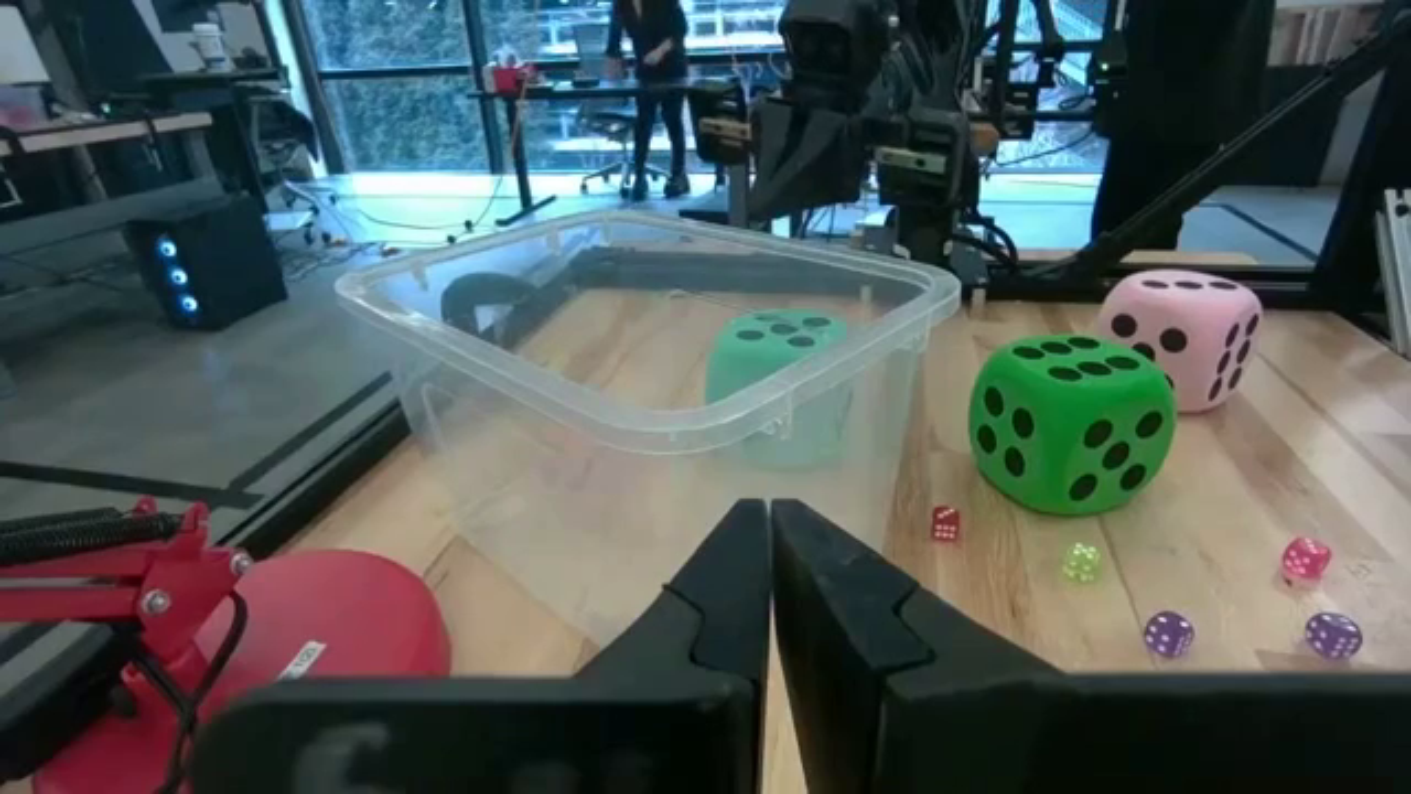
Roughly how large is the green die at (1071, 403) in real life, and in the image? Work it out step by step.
True size ≈ 10.3 cm
Endpoints: (1071, 336), (1071, 514)
Size in pixels = 514 - 336 = 178 px
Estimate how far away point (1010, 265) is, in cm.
71.1
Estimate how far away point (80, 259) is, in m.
3.527
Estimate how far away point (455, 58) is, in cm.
453.3
